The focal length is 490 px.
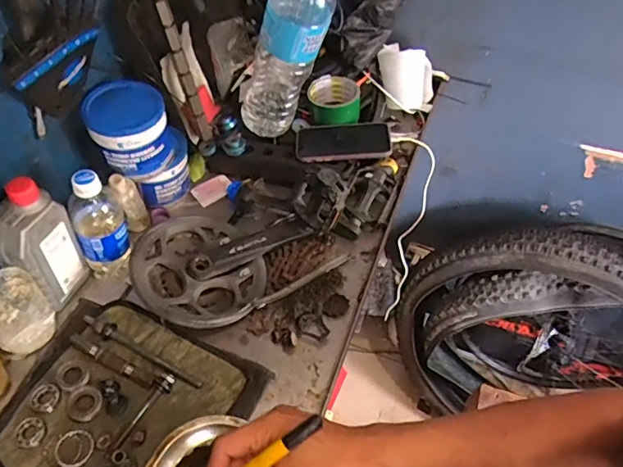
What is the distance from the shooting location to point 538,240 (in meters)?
1.069

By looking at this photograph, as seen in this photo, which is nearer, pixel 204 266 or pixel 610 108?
pixel 204 266

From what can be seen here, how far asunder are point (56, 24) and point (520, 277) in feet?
3.308

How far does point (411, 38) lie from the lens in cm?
103.0

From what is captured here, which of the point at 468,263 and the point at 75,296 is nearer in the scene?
the point at 75,296

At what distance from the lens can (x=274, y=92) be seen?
798mm

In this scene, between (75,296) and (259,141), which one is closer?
(75,296)

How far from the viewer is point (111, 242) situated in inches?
25.56

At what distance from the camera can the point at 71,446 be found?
1.761 feet

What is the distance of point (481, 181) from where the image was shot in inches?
45.93

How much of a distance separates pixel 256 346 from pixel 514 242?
68.7 centimetres

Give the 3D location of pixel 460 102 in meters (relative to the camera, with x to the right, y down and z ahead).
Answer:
(0.307, -0.270, 1.015)

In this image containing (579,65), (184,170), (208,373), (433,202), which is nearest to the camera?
(208,373)

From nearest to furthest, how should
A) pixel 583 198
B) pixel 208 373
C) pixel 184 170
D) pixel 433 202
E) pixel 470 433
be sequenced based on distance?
1. pixel 470 433
2. pixel 208 373
3. pixel 184 170
4. pixel 583 198
5. pixel 433 202

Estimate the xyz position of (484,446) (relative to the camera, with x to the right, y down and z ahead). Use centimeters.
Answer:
(13.8, 17.0, 39.2)

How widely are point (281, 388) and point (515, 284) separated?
2.398 feet

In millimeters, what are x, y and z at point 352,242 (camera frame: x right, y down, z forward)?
(62, 14, 755)

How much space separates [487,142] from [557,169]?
0.534ft

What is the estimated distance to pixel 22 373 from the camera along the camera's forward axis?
0.592 metres

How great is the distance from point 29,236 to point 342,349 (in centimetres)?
39.6

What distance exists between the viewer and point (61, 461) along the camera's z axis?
0.527m

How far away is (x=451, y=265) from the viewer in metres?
1.178

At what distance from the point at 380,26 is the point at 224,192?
1.301ft
